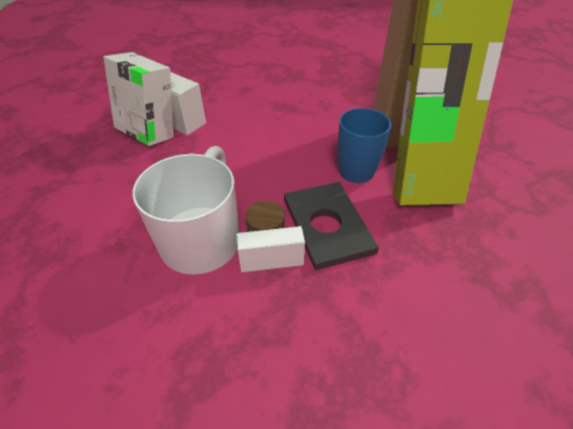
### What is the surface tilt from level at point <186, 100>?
approx. 90 degrees

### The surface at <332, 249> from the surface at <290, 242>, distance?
approx. 42 mm

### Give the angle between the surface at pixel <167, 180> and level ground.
approx. 89 degrees

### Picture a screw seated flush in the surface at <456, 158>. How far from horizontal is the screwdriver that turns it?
approx. 20 degrees

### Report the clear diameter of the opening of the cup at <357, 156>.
approx. 44 mm

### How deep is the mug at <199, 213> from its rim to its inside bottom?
approx. 58 mm

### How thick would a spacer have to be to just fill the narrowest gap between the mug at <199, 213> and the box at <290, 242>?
approx. 4 mm

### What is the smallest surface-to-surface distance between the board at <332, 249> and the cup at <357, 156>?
approx. 13 mm

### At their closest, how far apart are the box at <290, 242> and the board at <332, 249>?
approx. 4 mm

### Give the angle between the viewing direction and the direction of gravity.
approx. 43 degrees

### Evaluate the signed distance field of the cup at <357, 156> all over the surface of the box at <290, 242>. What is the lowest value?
approx. 95 mm

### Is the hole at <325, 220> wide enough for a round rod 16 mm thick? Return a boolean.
true

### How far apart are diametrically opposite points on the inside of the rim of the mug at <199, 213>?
approx. 69 mm

